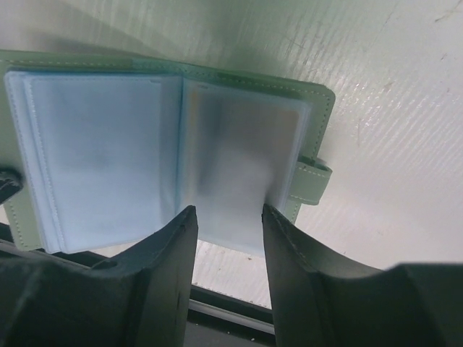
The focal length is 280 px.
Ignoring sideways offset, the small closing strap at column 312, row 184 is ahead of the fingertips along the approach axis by 15mm.
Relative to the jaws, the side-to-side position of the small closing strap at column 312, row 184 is 47mm to the right.
